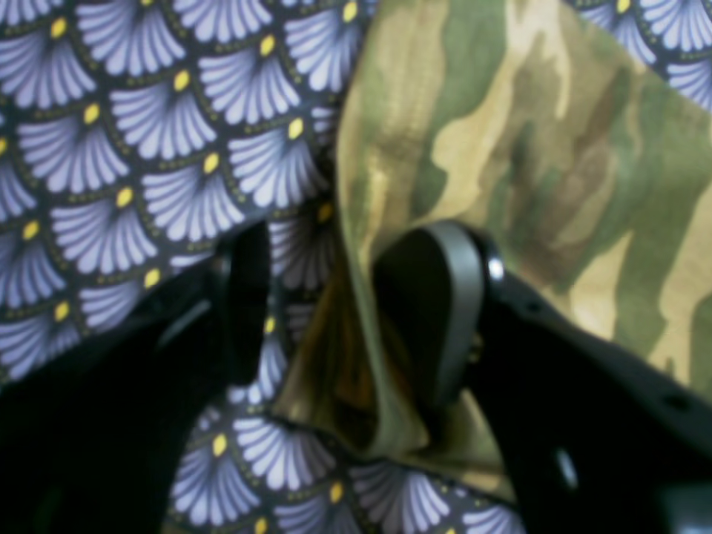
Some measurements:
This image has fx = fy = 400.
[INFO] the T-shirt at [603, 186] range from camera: 4.9 in.
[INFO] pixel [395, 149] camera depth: 4.3 in.
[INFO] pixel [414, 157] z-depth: 4.3 in.
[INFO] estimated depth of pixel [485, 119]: 4.5 in.
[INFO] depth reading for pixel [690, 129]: 5.1 in.
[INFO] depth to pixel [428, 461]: 4.8 in.
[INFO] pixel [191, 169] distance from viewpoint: 4.8 in.
